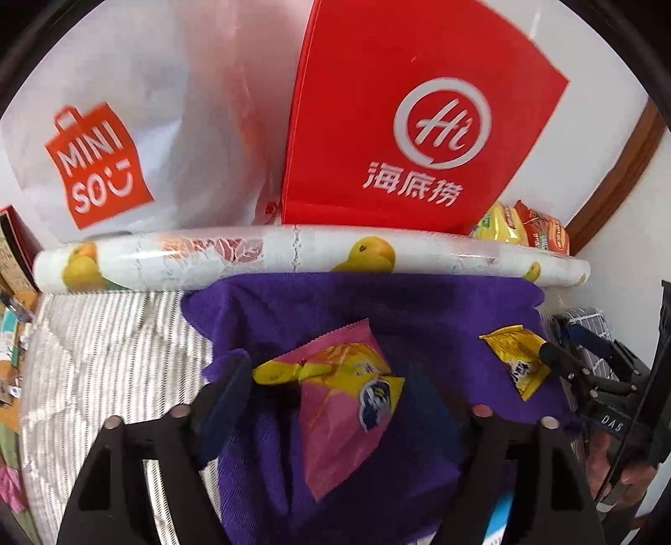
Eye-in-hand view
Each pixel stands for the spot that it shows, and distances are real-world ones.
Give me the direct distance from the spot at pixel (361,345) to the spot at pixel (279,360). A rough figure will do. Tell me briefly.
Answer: About 5cm, straight-line.
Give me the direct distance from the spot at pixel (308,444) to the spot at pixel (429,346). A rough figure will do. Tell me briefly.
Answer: About 15cm, straight-line.
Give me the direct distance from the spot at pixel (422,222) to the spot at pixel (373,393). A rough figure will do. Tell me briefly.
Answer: About 19cm, straight-line.
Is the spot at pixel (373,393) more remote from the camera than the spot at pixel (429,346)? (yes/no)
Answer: no
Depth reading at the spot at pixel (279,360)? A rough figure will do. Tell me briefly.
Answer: It's about 15cm away.
